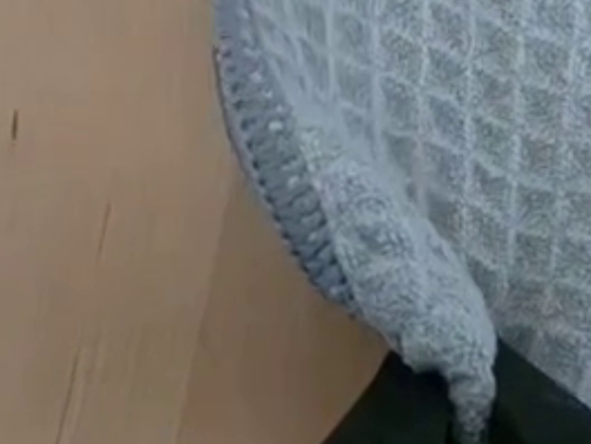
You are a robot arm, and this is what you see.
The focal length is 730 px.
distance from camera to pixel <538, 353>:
10.5 centimetres
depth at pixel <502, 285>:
10.5 centimetres
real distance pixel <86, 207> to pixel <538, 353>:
7.0 centimetres
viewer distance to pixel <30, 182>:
11.2 centimetres
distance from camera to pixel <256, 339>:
10.8 centimetres
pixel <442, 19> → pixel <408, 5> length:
0.5 centimetres
